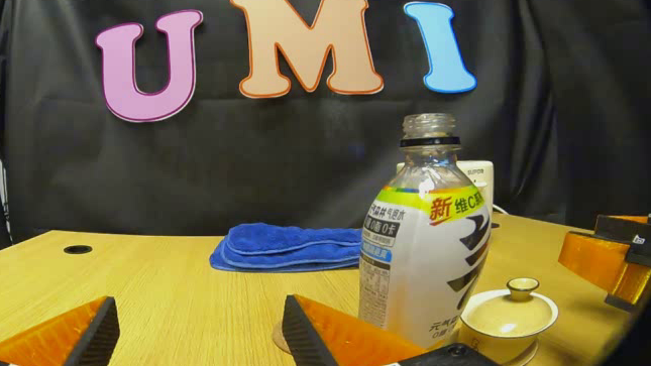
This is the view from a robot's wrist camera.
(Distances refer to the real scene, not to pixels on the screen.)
How far is the spot at pixel (51, 192) to the spot at pixel (18, 29)?
=> 51.9cm
camera to the spot at pixel (51, 192) distance pls
=> 53.5cm
The spot at pixel (406, 106) is how far from the camera?
=> 74.9cm
The spot at pixel (252, 254) — depth?
=> 44.4cm
